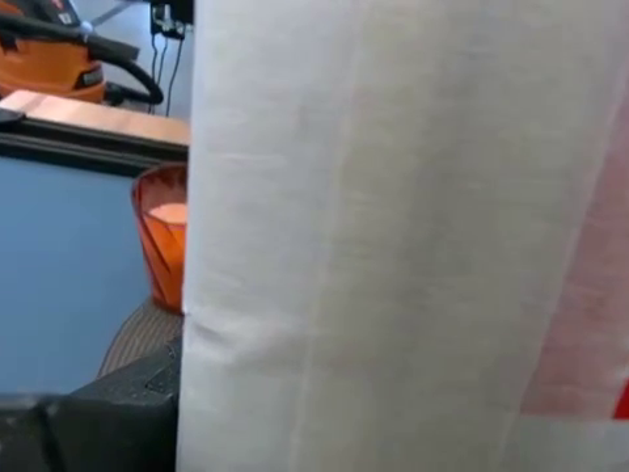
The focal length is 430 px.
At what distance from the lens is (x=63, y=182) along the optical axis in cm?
50.5

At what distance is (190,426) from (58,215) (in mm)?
476

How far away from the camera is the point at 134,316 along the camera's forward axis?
37.7 centimetres

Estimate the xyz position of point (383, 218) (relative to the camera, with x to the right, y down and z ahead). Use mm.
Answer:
(8, -2, 46)

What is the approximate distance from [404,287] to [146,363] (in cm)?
4.5

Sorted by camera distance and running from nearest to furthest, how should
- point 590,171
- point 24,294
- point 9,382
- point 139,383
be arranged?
point 590,171 → point 139,383 → point 9,382 → point 24,294

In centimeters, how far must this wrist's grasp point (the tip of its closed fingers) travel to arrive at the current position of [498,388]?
5.9

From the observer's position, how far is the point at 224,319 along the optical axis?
0.179 ft

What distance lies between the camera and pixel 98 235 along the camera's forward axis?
0.449 meters

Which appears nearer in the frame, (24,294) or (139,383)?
(139,383)

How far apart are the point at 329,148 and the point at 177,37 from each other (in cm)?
94.8

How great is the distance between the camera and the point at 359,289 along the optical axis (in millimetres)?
48

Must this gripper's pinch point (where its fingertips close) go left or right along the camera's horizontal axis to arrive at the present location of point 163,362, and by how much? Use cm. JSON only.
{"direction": "left", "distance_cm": 4.0}

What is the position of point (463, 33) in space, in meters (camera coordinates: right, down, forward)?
(0.015, -0.020, 0.041)

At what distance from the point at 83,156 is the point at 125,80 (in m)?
2.135

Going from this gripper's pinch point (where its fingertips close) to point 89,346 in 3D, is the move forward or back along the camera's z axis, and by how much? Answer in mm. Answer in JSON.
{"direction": "forward", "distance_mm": 240}

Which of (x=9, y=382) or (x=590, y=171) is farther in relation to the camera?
(x=9, y=382)

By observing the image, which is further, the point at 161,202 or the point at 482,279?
the point at 161,202

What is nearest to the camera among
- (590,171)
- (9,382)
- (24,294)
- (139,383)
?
(590,171)

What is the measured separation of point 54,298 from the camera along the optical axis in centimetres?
37.8

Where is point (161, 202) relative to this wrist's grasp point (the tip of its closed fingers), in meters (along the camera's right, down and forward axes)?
(-0.144, -0.048, 0.255)

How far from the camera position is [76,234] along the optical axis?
44.4 cm

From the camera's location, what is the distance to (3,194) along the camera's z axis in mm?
468

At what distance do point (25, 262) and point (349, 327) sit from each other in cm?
44.4

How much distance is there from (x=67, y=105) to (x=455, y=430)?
736mm

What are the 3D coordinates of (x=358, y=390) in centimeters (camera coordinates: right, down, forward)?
(0.5, 1.9, 5.1)

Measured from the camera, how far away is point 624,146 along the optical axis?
0.041 meters
